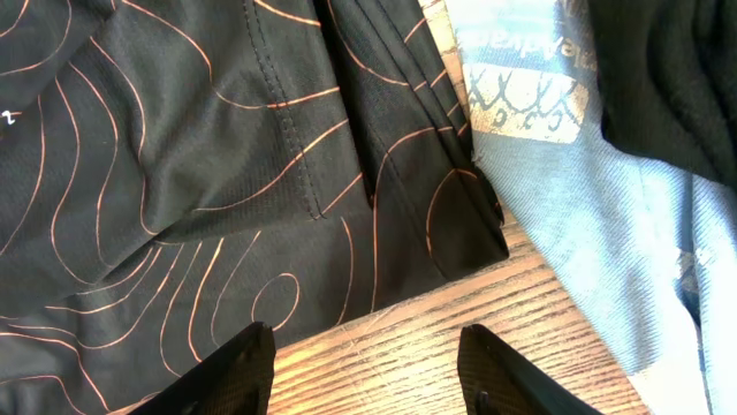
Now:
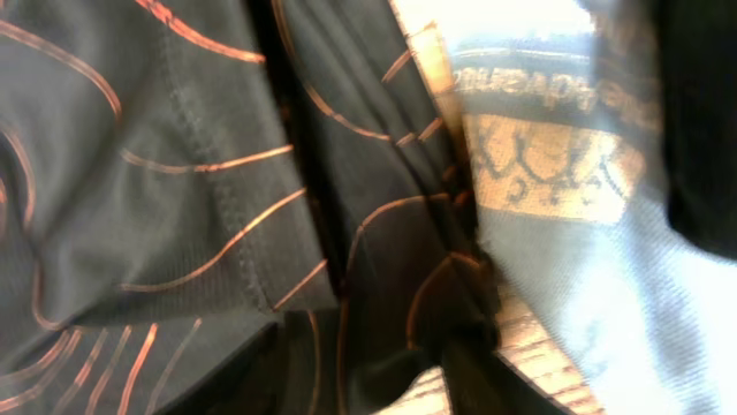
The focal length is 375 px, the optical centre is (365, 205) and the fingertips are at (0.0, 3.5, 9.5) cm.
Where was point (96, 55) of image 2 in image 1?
[198, 22]
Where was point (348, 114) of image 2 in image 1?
[378, 67]
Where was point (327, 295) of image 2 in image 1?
[363, 201]
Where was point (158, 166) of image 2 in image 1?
[239, 105]
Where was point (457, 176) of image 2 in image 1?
[459, 113]
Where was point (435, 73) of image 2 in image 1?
[444, 35]
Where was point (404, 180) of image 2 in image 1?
[419, 116]
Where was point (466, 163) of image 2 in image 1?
[466, 101]
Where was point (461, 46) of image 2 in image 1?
[462, 14]
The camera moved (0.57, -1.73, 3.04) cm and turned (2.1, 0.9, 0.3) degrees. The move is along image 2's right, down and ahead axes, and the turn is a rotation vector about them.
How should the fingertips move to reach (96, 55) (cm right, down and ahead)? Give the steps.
Same point in image 1: (198, 22)
Lens distortion: small
Without the rotation = (198, 22) rotated by (-2.1, -0.9, -0.3) degrees = (193, 38)
Disparity in x = 193 − 96 = 97 px
Pixels from centre = 193 − 365 = -172 px
Depth = (focal length × move right − pixels from centre × move ahead) ÷ disparity = (375 × 0.57 − (-172) × 3.04) ÷ 97 = (213.75 − (-522.88)) ÷ 97 = 736.63 ÷ 97 = 7.6 cm
Right of the camera = (x − centre x) × depth ÷ focal length = (96 − 365) × 7.6 ÷ 375 = -5.5 cm
Down from the camera = (y − centre y) × depth ÷ focal length = (55 − 205) × 7.6 ÷ 375 = -3.0 cm
From the fingertips = (right, down, depth) − fingertips = (-5.5, -3.0, 7.6) − (0.0, 3.5, 9.5) = (-5.5, -6.5, -1.9) cm
Is that point where the fingertips would close? no
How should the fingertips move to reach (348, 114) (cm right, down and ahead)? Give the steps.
Same point in image 1: (378, 67)
Lens distortion: small
Without the rotation = (378, 67) rotated by (-2.1, -0.9, -0.3) degrees = (371, 82)
Disparity in y = 82 − 114 = -32 px
Pixels from centre = 82 − 205 = -123 px
Depth = (focal length × move down − pixels from centre × move ahead) ÷ disparity = (375 × (-1.73) − (-123) × 3.04) ÷ (-32) = (-648.75 − (-373.92)) ÷ (-32) = -274.83 ÷ (-32) = 8.6 cm
Right of the camera = (x − centre x) × depth ÷ focal length = (348 − 365) × 8.6 ÷ 375 = -0.4 cm
Down from the camera = (y − centre y) × depth ÷ focal length = (114 − 205) × 8.6 ÷ 375 = -2.1 cm
From the fingertips = (right, down, depth) − fingertips = (-0.4, -2.1, 8.6) − (0.0, 3.5, 9.5) = (-0.4, -5.6, -0.9) cm
Is that point where the fingertips would close? no
